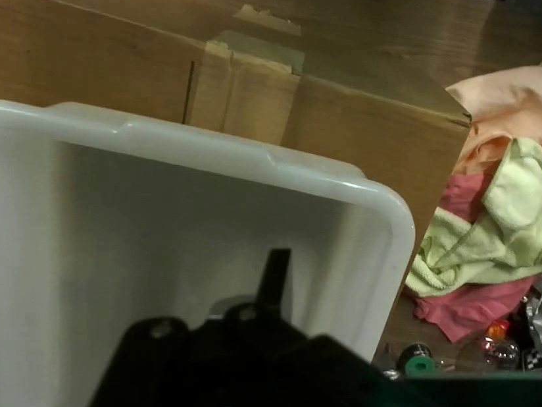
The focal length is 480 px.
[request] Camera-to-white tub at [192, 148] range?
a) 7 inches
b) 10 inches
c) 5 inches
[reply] b
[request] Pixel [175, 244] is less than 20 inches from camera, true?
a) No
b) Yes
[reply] b
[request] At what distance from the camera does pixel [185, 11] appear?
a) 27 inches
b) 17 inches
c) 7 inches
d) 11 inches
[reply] b
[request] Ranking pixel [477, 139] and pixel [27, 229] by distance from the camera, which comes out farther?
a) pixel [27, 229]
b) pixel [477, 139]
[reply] b
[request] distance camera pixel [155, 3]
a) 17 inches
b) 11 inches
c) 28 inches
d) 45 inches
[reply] a
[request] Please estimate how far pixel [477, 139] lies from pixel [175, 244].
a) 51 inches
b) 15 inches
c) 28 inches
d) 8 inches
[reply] b
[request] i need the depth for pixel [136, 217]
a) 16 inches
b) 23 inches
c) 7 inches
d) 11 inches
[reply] a
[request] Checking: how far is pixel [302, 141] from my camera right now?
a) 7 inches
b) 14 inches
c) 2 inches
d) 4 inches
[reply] b
